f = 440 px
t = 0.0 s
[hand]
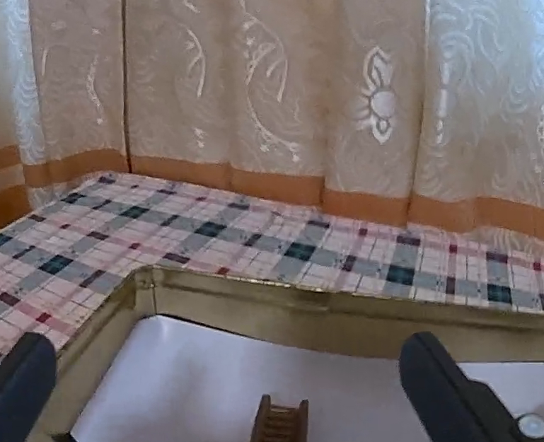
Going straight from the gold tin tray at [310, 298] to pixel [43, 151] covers 0.410 meters.
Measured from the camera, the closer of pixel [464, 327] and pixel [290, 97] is pixel [464, 327].
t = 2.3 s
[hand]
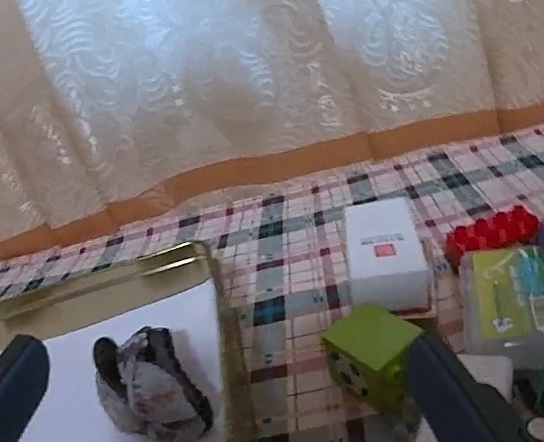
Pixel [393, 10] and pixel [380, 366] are 0.322 meters apart.
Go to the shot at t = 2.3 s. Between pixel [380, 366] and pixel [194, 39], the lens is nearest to pixel [380, 366].
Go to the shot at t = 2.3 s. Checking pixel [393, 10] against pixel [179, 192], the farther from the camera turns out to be pixel [179, 192].
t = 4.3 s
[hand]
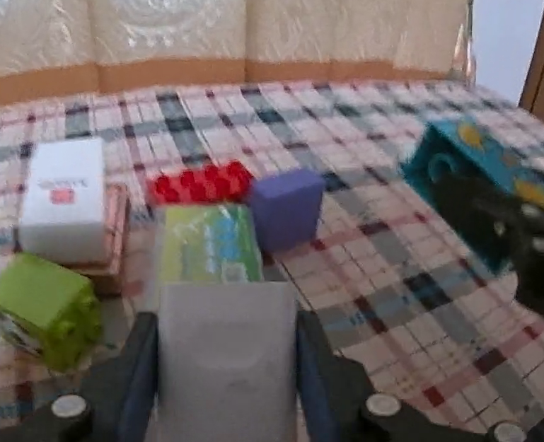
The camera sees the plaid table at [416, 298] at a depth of 0.226 meters.
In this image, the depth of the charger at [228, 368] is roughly 0.103 meters.
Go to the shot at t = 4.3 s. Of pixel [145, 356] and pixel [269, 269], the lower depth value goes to pixel [145, 356].
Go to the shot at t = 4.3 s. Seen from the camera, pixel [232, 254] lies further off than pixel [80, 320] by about 0.038 meters.
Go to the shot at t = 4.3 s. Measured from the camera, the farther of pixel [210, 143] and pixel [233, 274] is pixel [210, 143].
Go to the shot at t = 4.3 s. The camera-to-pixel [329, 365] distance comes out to 0.095 meters.
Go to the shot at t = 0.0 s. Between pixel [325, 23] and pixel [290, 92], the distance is 0.073 meters.
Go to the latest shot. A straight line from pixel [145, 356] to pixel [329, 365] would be 0.043 meters long.
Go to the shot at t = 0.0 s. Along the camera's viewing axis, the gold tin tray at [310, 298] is 0.226 meters out.
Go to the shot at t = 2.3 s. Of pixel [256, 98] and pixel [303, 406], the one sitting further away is pixel [256, 98].
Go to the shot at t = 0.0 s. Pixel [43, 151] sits 0.475 meters from the camera.
